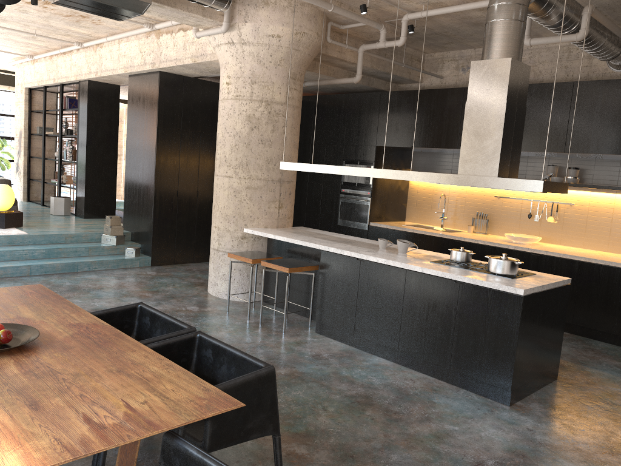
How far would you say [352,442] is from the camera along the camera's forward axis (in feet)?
11.5

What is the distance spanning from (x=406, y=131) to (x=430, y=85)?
139 cm

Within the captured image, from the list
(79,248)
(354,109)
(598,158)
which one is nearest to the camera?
(598,158)

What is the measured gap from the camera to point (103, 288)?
691 centimetres

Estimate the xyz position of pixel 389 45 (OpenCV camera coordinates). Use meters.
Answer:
(1.00, -2.37, 6.81)

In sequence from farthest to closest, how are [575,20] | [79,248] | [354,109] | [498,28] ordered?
1. [354,109]
2. [79,248]
3. [575,20]
4. [498,28]

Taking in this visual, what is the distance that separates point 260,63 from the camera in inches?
254

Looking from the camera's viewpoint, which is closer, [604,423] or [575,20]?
[604,423]

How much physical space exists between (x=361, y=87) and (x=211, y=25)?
338cm

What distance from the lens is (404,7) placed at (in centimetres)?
664

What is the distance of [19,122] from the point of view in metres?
12.4

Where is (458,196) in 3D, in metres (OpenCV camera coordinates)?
(2.39, -0.59, 8.67)

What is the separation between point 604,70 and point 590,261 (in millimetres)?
2654

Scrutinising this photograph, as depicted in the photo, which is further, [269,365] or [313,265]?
[313,265]

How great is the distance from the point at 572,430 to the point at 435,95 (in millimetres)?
5156

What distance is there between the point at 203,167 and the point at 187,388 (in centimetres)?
695

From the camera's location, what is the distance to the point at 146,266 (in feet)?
27.7

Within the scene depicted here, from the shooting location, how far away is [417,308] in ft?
15.8

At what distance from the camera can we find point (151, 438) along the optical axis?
11.0 ft

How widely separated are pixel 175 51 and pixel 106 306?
146 inches

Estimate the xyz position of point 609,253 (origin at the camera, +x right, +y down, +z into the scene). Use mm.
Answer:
(3876, 272, 6979)

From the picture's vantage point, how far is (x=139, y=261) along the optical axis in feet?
27.4

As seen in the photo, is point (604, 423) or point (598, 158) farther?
point (598, 158)
